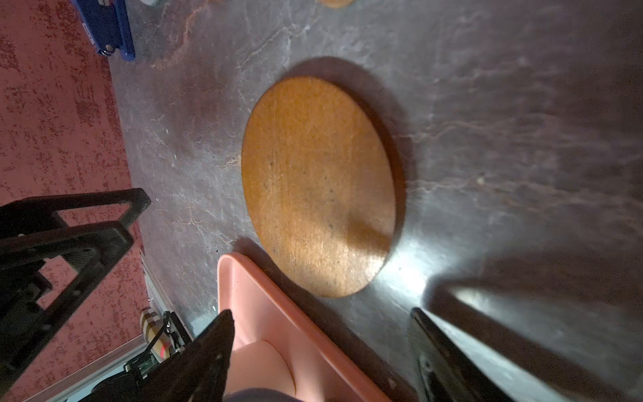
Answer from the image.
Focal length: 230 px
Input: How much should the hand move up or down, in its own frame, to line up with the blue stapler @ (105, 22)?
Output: 0.137 meters up
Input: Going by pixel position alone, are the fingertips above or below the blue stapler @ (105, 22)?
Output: below
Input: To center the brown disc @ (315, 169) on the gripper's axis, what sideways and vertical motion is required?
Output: 0.001 meters right, then 0.048 meters up
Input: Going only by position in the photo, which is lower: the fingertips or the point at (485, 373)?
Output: the point at (485, 373)
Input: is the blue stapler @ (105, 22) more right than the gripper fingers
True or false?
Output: false
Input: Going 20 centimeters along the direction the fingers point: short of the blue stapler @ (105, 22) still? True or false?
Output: true
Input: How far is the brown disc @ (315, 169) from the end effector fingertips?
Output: approx. 0.065 meters
